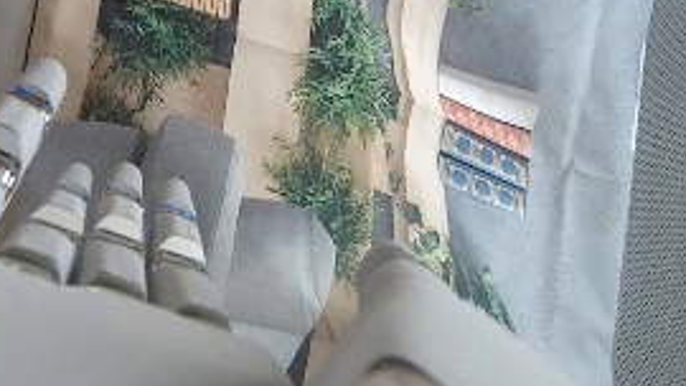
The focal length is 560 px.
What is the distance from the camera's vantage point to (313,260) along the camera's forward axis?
52.4 centimetres

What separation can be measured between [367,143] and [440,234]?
120 mm

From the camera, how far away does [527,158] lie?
2.455 feet

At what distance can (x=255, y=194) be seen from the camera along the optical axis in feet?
1.666

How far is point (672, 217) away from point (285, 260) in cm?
111.1

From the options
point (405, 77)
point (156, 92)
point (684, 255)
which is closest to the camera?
point (156, 92)

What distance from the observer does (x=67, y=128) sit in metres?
0.442

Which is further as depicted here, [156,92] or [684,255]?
[684,255]

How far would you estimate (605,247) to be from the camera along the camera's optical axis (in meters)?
0.797

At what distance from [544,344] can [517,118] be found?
247mm

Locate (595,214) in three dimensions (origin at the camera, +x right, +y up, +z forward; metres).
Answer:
(0.298, -0.021, 0.789)

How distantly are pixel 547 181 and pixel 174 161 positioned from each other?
1.582 ft

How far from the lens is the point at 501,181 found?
2.359 feet

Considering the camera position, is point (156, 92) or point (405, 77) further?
point (405, 77)

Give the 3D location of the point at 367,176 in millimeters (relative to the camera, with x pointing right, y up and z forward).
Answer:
(18, 16, 573)

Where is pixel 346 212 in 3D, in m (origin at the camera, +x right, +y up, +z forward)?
(-0.001, -0.016, 0.552)

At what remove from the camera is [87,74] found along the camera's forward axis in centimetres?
44.7

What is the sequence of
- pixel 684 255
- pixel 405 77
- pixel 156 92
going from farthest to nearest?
pixel 684 255 → pixel 405 77 → pixel 156 92

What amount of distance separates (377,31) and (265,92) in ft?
0.552

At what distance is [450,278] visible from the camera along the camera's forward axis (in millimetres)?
611

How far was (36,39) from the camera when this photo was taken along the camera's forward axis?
432 mm

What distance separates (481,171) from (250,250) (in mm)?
317
